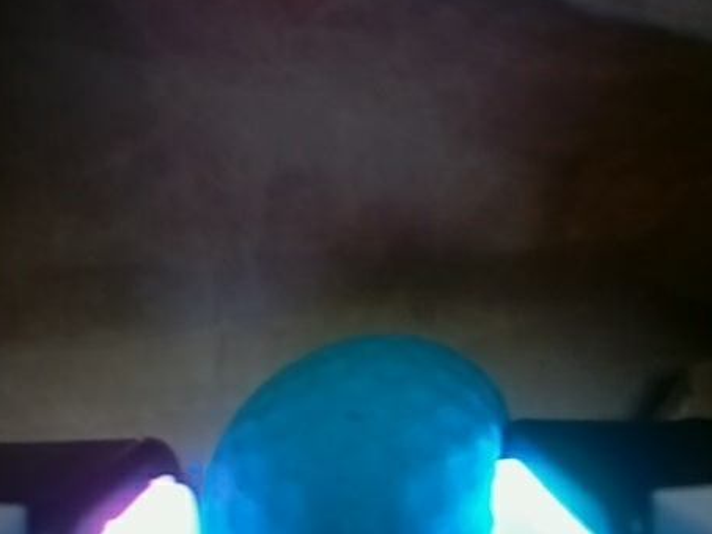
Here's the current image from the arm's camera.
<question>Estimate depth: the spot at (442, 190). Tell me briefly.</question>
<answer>It's roughly 11.1 cm from the lens.</answer>
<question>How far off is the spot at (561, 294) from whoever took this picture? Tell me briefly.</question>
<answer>About 11.1 cm from the camera.</answer>
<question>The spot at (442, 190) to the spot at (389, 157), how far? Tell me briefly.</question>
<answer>Just about 1.3 cm.</answer>
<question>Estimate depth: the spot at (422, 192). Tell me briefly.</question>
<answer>The spot at (422, 192) sits about 11.1 cm away.</answer>
